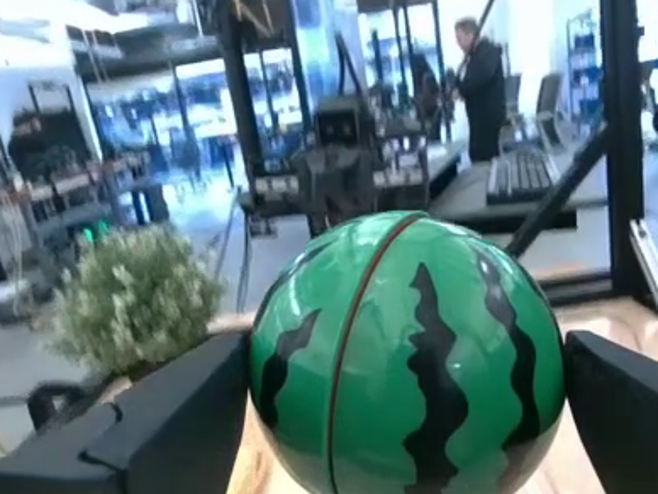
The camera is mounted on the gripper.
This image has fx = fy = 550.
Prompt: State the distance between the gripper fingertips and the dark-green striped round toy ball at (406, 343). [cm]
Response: Looks like 2.3 cm.

